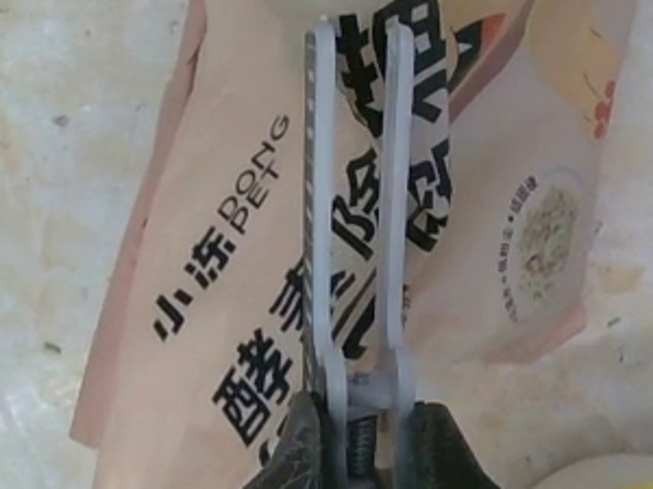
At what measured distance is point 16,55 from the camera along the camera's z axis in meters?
0.307

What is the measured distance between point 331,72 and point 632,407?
0.269 meters

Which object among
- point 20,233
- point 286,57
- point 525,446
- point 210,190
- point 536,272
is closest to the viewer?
point 286,57

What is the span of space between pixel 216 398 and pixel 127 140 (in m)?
0.138

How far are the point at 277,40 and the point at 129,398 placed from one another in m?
0.098

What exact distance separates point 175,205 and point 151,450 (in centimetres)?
6.2

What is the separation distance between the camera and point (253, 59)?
202mm

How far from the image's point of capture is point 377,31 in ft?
0.489

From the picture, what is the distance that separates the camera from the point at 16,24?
30.5cm

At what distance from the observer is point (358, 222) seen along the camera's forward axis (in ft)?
0.531

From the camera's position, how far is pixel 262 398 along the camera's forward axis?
20.3cm

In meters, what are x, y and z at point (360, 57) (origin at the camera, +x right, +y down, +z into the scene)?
(0.006, -0.033, 0.153)

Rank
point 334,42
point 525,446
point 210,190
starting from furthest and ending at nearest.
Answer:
point 525,446 → point 210,190 → point 334,42

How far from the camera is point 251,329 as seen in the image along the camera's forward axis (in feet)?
0.678

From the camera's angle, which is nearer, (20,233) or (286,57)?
(286,57)

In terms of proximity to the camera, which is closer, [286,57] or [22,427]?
[286,57]

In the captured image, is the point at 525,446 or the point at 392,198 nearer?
the point at 392,198

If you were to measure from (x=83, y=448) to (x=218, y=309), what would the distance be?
0.157 metres

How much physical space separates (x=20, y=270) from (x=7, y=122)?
0.174ft

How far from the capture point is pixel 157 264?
220 mm

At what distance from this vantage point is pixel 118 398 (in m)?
0.223

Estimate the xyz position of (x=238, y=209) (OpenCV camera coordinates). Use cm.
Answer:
(-2.1, -0.8, 21.0)

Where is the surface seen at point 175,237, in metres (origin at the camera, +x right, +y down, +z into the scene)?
(-0.037, -0.001, 0.218)
